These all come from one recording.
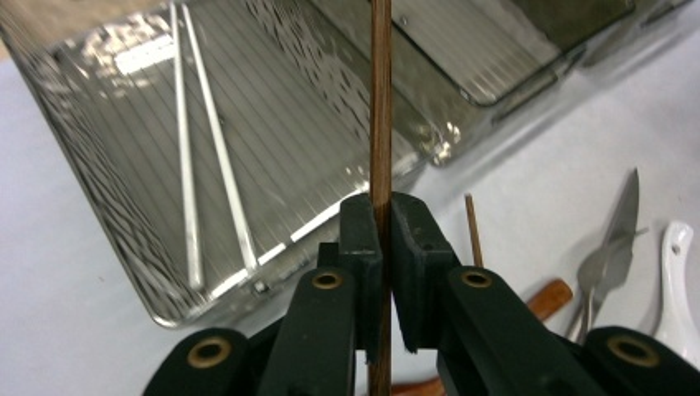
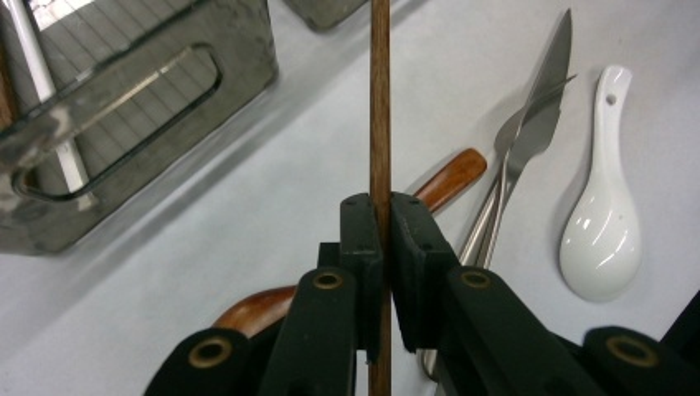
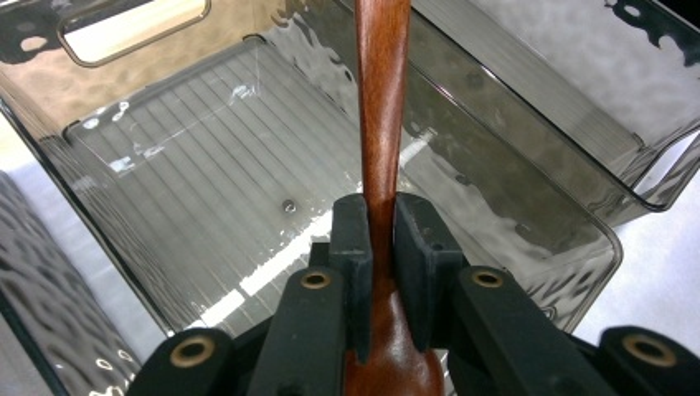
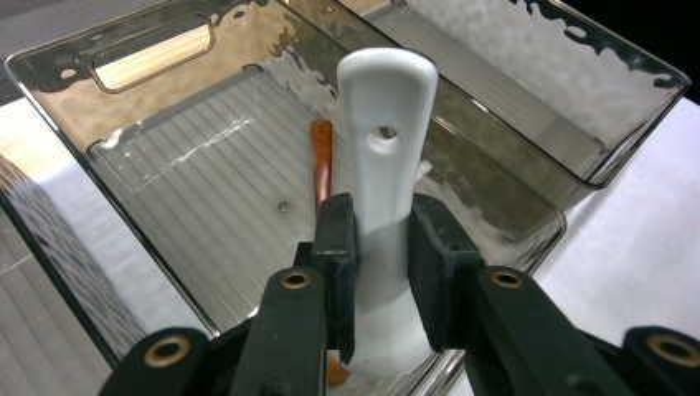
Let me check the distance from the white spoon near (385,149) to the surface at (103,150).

Roughly 9.6in

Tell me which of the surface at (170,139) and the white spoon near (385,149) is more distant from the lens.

The surface at (170,139)

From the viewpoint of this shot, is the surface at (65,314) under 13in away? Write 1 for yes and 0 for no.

1

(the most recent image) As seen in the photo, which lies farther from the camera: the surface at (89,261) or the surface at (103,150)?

The surface at (103,150)

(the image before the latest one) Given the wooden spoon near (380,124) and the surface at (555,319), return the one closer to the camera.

The wooden spoon near (380,124)

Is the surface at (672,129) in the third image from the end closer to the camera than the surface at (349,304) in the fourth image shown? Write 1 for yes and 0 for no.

0

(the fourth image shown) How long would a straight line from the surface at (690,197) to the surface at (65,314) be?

Roughly 18.0in

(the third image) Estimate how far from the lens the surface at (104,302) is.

Roughly 7.1in

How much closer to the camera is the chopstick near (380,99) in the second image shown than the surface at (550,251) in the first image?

6.2in

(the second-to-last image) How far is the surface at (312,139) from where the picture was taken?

Roughly 9.4in

